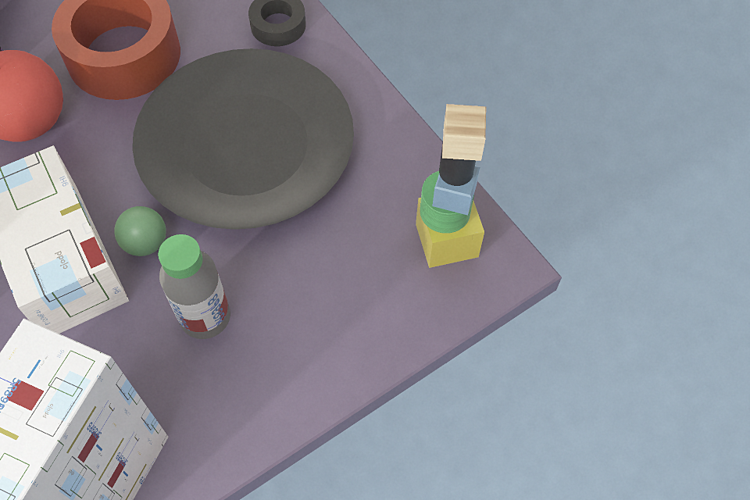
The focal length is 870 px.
**What's the camera depth reading for the ball @ (140,230), in inches? Digits only.**
28.5

**How much further from the lens than the spot at (165,421) is the spot at (302,78), in inches? Digits only.**
5.7

**Could you check if the bottle @ (193,287) is closer to the camera than 47 inches? True or false?**
True

**Roughly how much farther back than the spot at (666,292) is the spot at (532,66), in inches? Digits only.**
9.5

